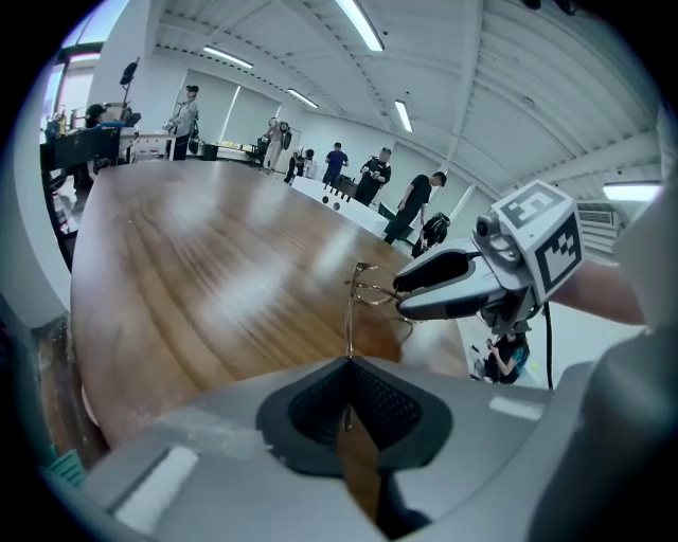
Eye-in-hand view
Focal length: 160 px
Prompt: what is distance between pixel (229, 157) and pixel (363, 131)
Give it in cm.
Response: 421.5 cm

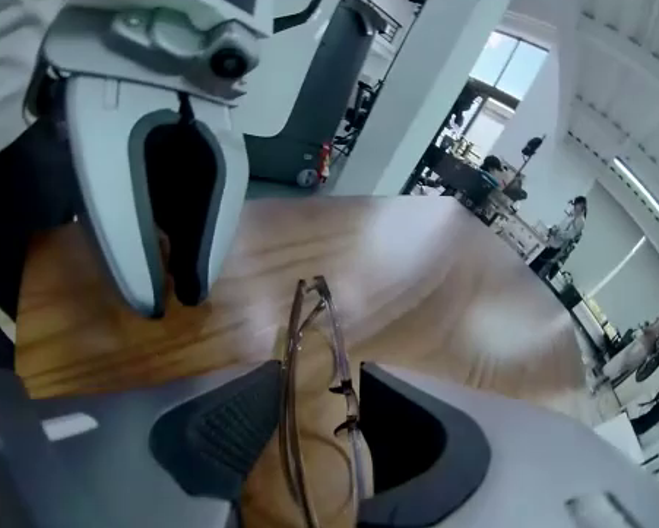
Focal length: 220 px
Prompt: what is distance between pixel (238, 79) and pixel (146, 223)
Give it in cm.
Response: 9.8 cm

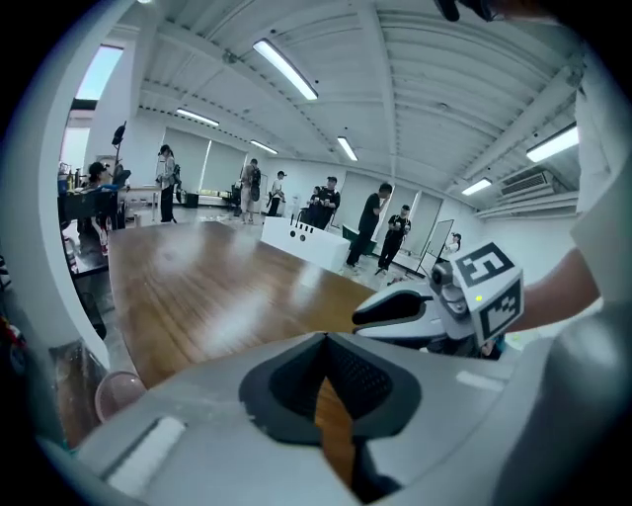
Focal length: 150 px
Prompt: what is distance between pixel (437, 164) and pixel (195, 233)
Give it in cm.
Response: 437.1 cm

